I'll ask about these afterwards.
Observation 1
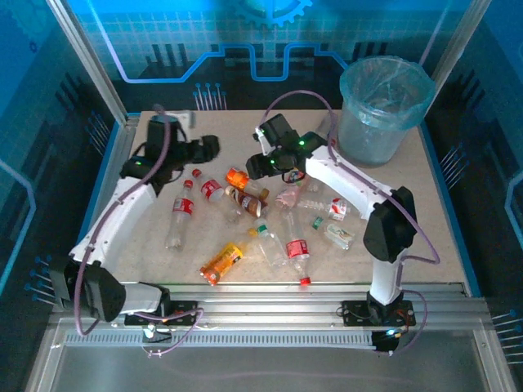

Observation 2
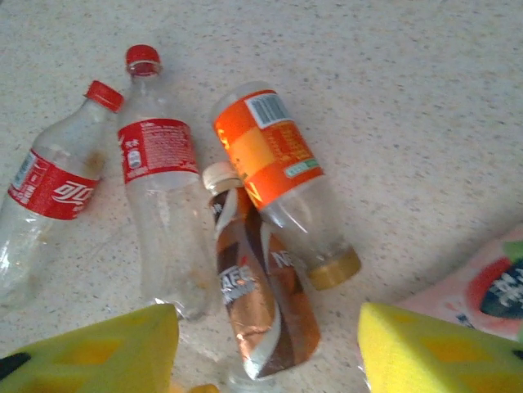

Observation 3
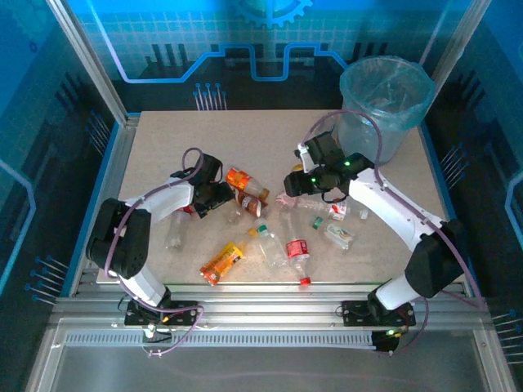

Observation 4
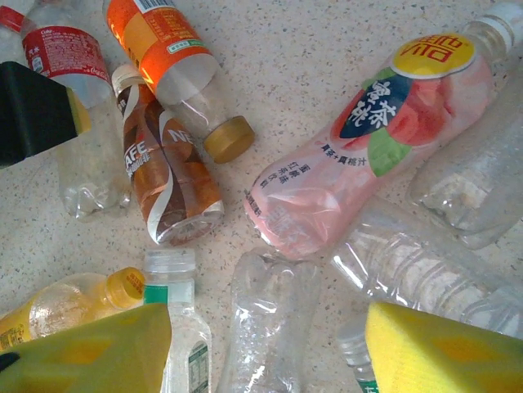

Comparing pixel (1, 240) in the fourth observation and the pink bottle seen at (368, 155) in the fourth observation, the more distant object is pixel (1, 240) in the fourth observation.
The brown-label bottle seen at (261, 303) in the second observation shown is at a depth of 8.5 inches.
